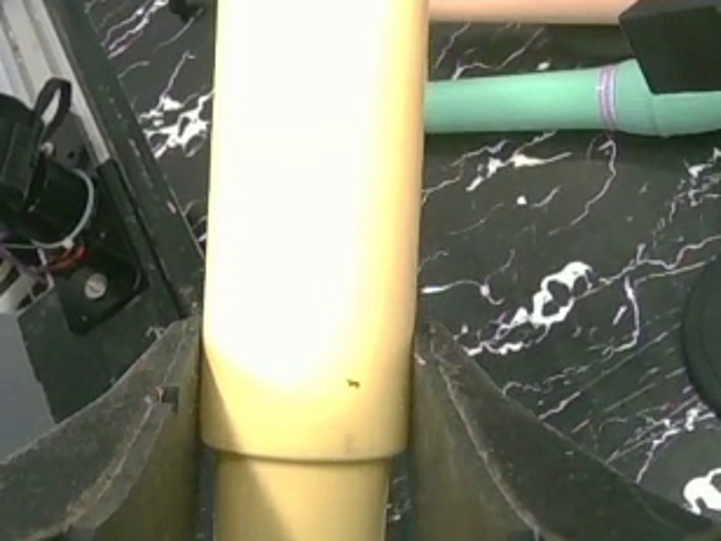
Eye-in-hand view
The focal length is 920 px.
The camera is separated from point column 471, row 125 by 55.4 centimeters.
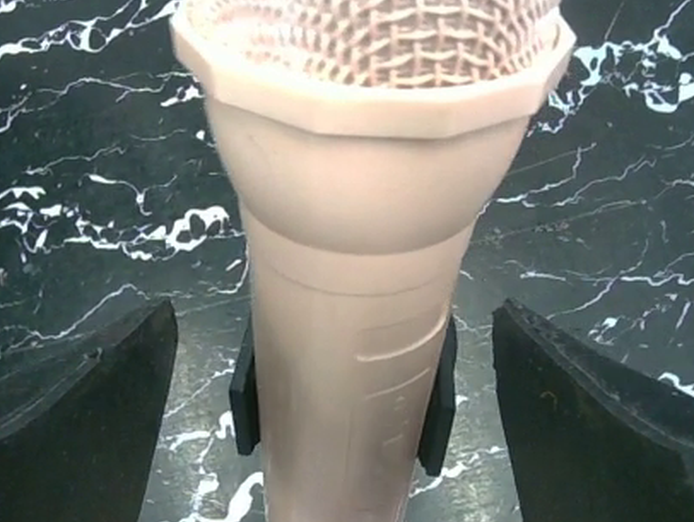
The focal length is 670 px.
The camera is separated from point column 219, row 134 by 8.2 centimeters.
